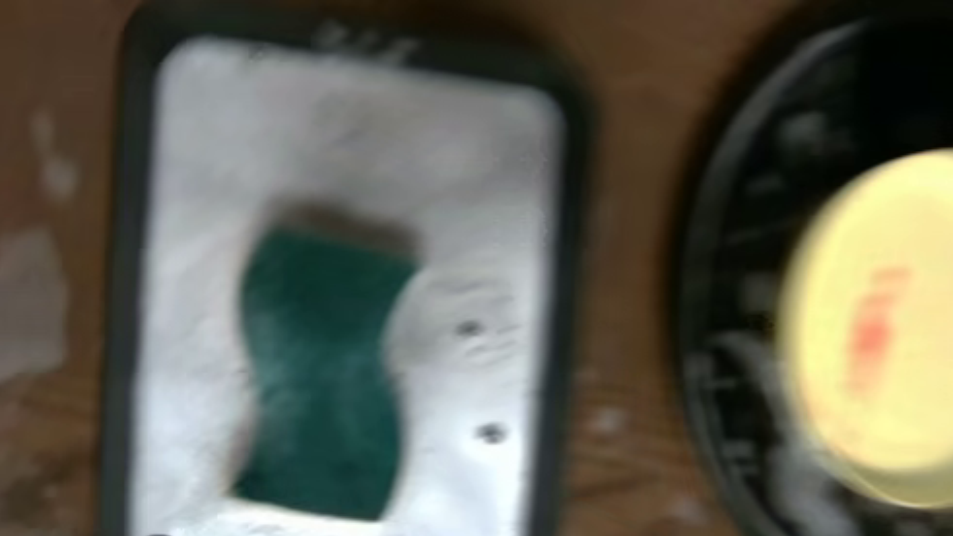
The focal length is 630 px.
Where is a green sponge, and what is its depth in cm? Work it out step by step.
Location: (321, 290)
Edges: (308, 511), (331, 240)
Size in the image = sqrt((331 - 308)^2 + (511 - 240)^2) = 272 px
Actual size: about 11.1 cm
Depth = focal length * actual size / size in the image = 630 * 11.1 / 272 = 25.7 cm
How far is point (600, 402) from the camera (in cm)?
31.2
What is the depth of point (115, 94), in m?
0.26
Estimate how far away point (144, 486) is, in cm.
26.7
